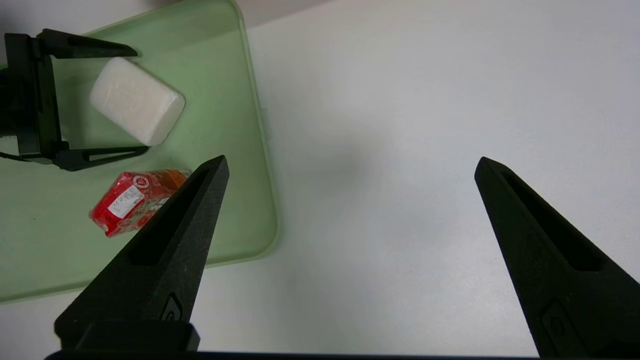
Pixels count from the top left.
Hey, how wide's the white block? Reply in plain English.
Approximately 5.9 cm.
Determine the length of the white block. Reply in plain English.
That's around 9.0 cm.
